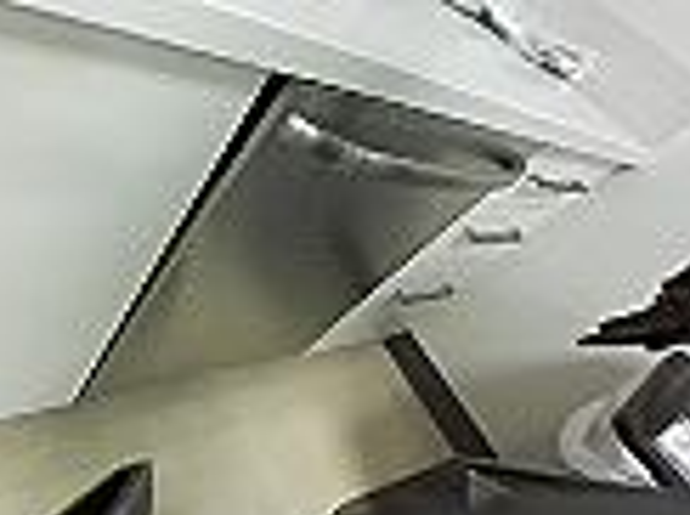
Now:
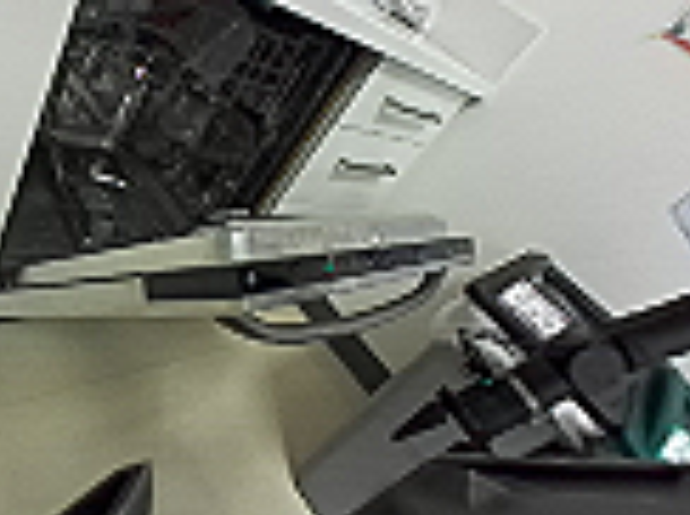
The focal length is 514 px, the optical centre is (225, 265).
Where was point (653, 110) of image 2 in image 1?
out of view
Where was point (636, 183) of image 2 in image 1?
out of view
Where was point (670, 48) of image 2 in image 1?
out of view
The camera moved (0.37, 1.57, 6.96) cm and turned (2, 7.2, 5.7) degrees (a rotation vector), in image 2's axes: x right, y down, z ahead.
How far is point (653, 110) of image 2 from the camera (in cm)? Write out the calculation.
Same point in image 1: out of view, so can't triangulate
Estimated depth ≈ 112.0 cm
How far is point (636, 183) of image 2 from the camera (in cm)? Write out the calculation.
Same point in image 1: out of view, so can't triangulate
Estimated depth ≈ 115.2 cm
